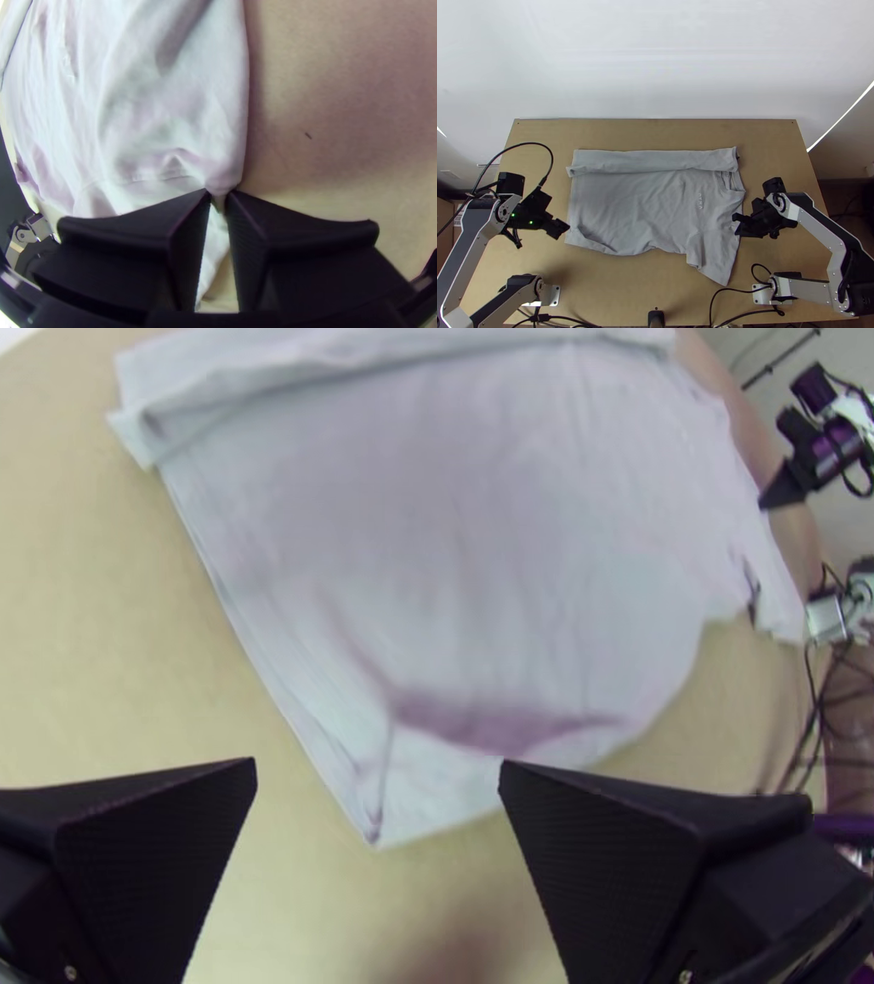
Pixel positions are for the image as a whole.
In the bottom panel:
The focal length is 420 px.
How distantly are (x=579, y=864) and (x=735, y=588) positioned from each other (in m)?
0.39

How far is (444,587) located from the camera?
0.23m

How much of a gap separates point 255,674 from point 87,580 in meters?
0.12

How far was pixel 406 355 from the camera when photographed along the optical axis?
9.94 inches

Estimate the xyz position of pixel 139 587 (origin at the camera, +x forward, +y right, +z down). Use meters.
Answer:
(0.179, -0.156, -0.038)

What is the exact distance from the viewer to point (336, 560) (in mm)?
216

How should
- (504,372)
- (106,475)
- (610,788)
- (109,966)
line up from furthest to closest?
1. (504,372)
2. (106,475)
3. (610,788)
4. (109,966)

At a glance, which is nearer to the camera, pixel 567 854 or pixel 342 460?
pixel 567 854

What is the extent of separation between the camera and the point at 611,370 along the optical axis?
0.34 metres

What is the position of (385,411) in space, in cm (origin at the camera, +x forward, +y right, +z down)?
(24.1, -2.9, -16.1)

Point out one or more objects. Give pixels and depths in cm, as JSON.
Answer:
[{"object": "shirt", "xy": [432, 570], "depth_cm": 23.2}]

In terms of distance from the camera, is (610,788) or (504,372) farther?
(504,372)

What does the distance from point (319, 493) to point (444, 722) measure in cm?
14.4

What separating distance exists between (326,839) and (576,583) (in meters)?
0.21

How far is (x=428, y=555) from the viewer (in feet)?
0.76

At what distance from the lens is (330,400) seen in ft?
0.76

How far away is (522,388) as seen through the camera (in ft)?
0.93

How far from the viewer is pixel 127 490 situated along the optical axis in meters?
0.18
